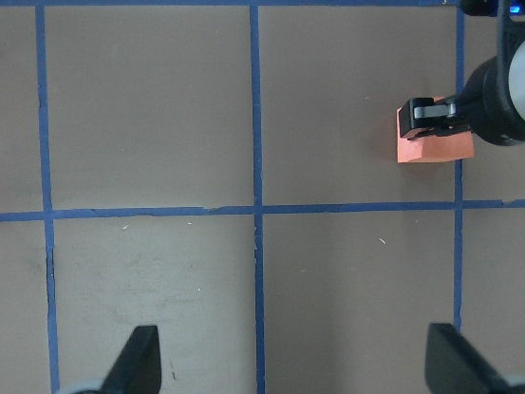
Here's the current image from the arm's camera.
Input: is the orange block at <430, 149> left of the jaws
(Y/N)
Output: N
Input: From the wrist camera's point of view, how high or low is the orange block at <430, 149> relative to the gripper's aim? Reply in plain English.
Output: Looking through the wrist camera, the vertical separation between the gripper's forward line and the orange block at <430, 149> is 5 cm up.
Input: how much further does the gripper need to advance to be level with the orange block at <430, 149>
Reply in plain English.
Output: Measured along the approach axis, the fingertips are short of the orange block at <430, 149> by 32 cm.
